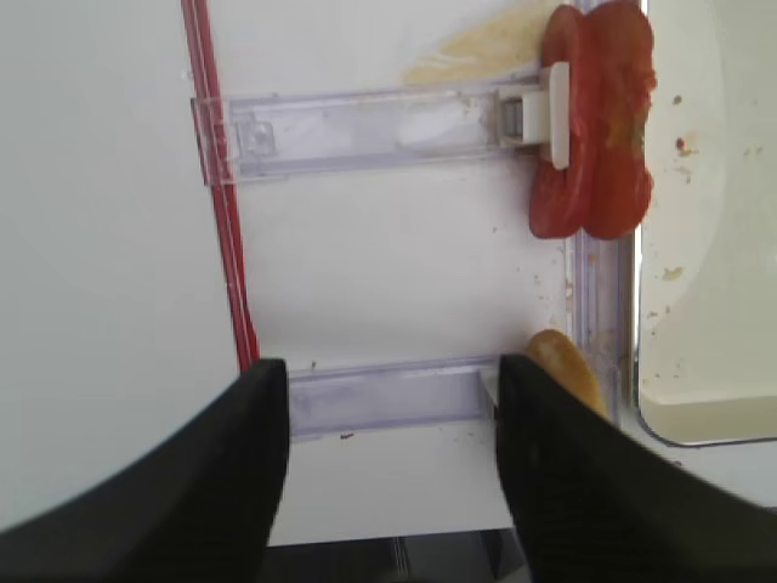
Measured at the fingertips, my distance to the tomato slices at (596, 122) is fifteen centimetres.
